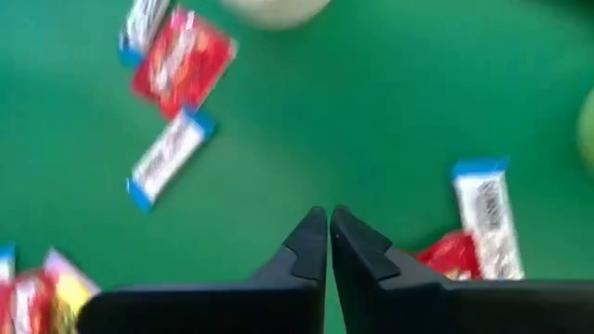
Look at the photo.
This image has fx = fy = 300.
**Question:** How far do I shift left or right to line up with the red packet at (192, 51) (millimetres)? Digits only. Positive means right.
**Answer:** -103

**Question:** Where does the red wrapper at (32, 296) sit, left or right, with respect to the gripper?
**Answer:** left

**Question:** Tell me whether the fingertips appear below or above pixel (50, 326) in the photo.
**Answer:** above

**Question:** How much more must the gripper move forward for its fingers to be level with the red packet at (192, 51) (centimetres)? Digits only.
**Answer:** 17.5

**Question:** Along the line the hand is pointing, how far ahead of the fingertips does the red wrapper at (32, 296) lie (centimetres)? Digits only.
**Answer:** 10.4

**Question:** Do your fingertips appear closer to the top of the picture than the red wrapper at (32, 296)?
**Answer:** yes

